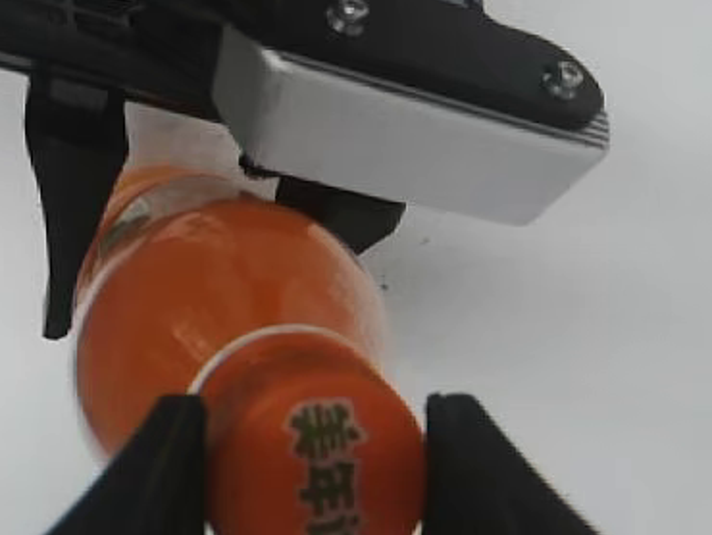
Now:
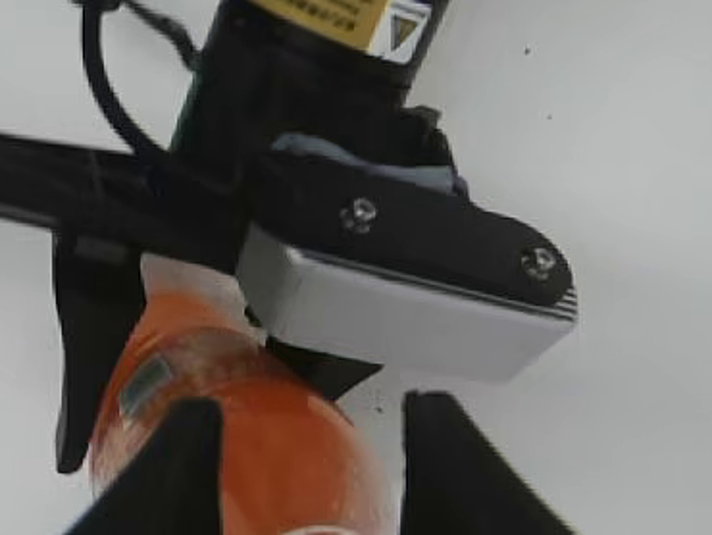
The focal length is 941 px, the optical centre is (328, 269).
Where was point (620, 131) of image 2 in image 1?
out of view
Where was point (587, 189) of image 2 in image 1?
[610, 49]
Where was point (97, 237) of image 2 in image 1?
[73, 81]
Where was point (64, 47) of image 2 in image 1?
out of view
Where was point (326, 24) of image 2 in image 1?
out of view
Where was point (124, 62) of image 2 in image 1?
out of view
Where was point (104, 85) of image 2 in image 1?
out of view
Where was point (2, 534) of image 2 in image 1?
out of view
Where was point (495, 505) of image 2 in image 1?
on the gripper
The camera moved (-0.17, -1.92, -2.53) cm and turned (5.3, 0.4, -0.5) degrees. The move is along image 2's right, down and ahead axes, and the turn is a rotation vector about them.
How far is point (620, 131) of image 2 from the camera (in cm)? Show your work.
In image 1: out of view, so can't triangulate
Depth ≈ 45.8 cm
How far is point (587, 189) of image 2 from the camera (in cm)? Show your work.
In image 1: (610, 49)
Lens distortion: small
Corrected for the turn = (610, 49) rotated by (-5.3, -0.4, 0.5) degrees = (600, 142)
Parallax in y = 142 - 189 = -47 px
Pixels from centre = 142 - 269 = -127 px
Depth = (focal length · move down - pixels from centre · move ahead) / parallax = (941 · (-1.92) - (-127) · (-2.53)) / (-47) = (-1806.72 - 321.31) / (-47) = -2128.03 / (-47) = 45.3 cm
